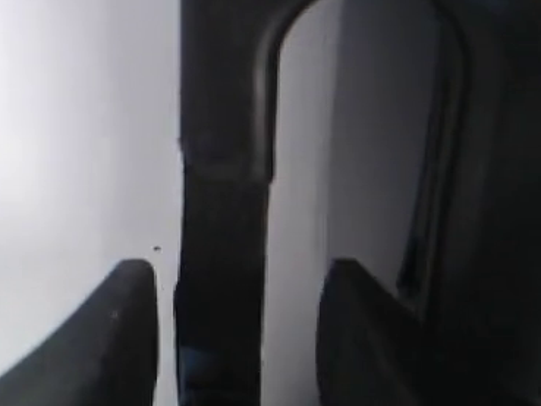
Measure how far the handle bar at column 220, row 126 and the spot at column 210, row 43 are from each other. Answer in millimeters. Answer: approx. 12 mm
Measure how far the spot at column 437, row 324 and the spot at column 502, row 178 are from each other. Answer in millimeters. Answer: approx. 25 mm
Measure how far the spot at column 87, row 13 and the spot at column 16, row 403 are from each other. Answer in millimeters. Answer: approx. 85 mm
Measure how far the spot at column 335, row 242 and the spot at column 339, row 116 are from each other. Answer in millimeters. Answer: approx. 27 mm
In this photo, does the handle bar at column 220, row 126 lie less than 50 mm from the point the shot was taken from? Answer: no
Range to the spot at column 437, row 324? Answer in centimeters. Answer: approx. 10.3 cm
